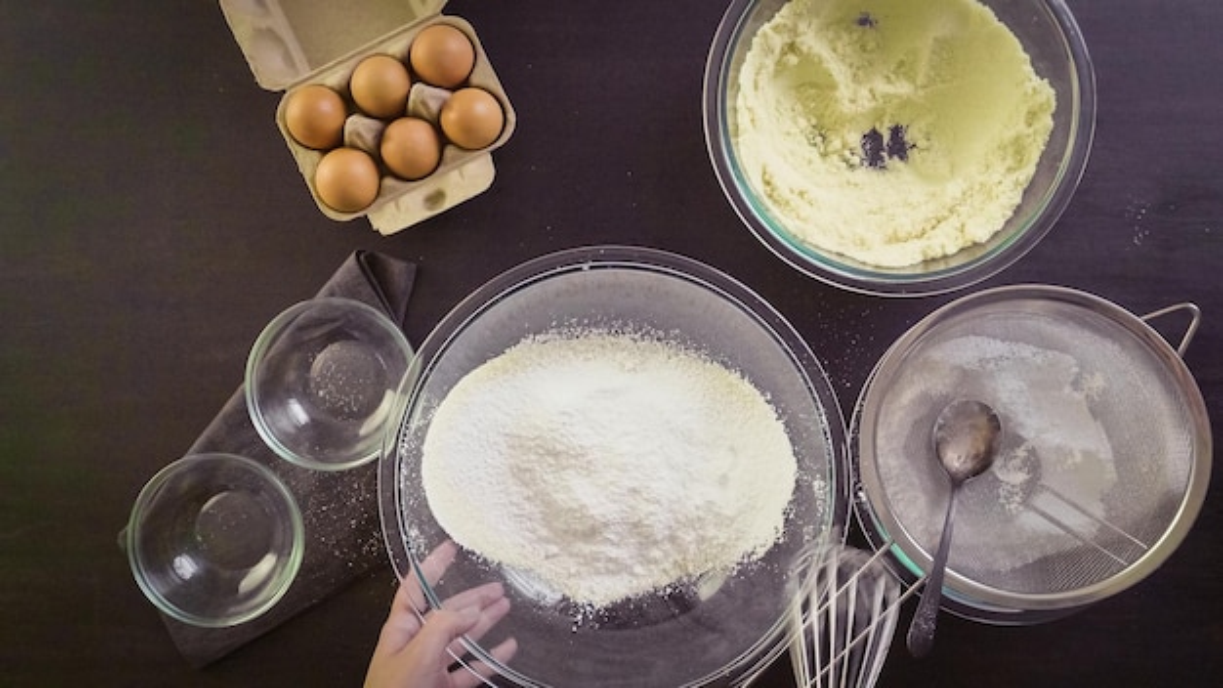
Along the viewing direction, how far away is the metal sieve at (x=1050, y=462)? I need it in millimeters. 973 millimeters
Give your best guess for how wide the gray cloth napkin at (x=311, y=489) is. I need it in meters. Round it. 0.13 meters
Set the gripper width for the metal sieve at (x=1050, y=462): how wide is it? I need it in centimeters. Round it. 24 centimeters
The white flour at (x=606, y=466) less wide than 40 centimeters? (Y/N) Y
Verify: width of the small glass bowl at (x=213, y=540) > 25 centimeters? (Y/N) N
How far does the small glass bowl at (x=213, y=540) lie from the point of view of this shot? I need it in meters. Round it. 1.03 meters
